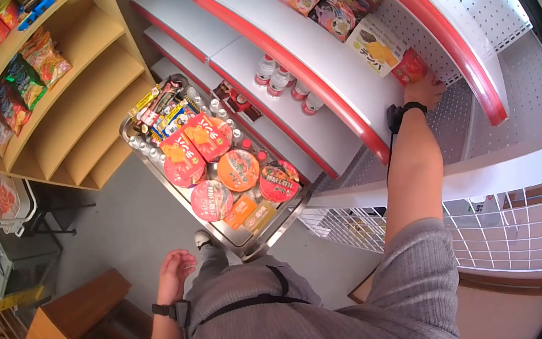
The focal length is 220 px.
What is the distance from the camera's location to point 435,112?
1.940ft

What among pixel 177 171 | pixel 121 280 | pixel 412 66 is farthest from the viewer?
pixel 121 280

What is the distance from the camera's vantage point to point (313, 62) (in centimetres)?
51.4

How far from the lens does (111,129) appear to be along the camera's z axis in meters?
1.084

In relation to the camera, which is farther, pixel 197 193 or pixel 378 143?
pixel 197 193

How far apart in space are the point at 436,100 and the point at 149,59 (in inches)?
69.74

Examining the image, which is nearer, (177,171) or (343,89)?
(343,89)

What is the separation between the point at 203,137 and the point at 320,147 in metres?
0.437

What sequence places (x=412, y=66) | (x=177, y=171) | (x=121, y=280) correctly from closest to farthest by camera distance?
(x=412, y=66) < (x=177, y=171) < (x=121, y=280)

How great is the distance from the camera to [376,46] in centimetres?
46.9

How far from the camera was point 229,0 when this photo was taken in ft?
1.609

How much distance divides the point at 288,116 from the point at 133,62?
794 mm

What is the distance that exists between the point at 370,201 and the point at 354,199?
5.9 cm

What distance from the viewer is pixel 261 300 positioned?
41.4cm

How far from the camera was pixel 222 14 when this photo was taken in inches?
19.28

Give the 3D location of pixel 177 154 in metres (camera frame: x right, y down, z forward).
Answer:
(-0.289, -0.044, 0.650)

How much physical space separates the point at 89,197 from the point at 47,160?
0.664 m

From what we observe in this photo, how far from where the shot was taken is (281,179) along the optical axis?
736 mm

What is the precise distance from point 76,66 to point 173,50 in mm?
638

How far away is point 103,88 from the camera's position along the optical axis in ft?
2.560

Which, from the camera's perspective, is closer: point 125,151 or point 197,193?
point 197,193

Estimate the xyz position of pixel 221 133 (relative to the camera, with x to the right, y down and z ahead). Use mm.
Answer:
(-158, -114, 699)

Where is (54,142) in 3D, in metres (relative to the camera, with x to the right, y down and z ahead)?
(-1.025, -0.106, 0.672)
